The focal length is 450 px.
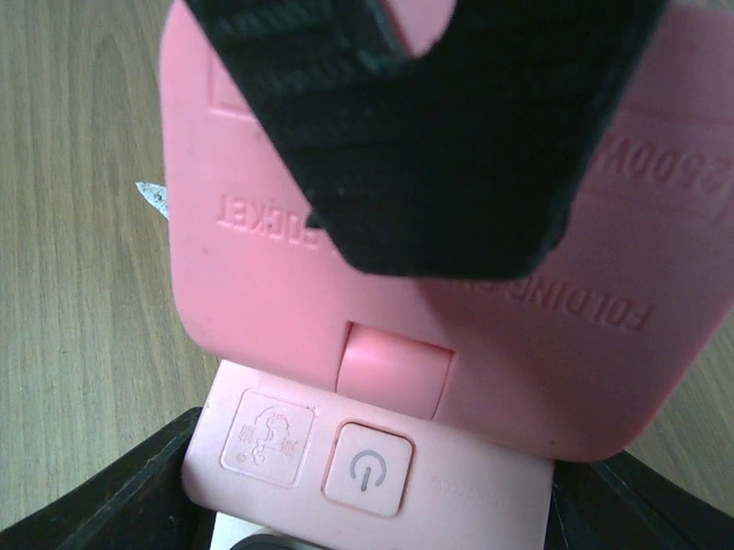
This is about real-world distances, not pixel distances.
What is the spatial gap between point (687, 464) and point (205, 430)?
0.597ft

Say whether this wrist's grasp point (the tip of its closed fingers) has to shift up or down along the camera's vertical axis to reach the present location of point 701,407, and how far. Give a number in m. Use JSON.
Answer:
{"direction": "down", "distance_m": 0.019}

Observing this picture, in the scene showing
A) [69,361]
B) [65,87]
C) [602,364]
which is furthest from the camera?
[65,87]

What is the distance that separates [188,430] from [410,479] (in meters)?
0.04

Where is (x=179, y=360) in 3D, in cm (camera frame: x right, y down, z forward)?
(-7.0, 3.1, 16.4)

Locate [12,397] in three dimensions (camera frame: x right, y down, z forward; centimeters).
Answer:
(-12.4, 4.2, 15.4)

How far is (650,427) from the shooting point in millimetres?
172

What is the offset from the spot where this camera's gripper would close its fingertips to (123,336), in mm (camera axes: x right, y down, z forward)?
(-92, -11, 70)

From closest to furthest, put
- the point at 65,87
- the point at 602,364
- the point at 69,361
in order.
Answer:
1. the point at 602,364
2. the point at 69,361
3. the point at 65,87

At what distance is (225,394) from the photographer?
7.4 centimetres

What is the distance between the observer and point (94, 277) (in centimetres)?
17.3

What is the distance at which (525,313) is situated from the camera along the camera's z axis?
0.175 feet

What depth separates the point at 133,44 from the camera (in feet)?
0.72

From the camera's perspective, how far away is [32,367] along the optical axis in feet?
0.52

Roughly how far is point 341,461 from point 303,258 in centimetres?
3.4

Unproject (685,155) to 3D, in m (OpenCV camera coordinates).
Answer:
(0.030, -0.012, 0.042)

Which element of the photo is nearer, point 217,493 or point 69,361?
point 217,493

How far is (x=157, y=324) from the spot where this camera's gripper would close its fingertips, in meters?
0.11

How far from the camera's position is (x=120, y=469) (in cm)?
6.8

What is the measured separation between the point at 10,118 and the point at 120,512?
0.678ft

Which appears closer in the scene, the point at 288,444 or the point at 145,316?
the point at 288,444

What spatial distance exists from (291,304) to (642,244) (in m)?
0.04

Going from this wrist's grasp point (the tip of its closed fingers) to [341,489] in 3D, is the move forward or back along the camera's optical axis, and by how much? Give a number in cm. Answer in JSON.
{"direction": "back", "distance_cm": 2.7}

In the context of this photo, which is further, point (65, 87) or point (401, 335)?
point (65, 87)

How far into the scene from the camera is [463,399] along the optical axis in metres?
0.06

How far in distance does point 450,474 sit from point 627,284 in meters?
0.04

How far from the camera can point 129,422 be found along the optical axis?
15.5cm
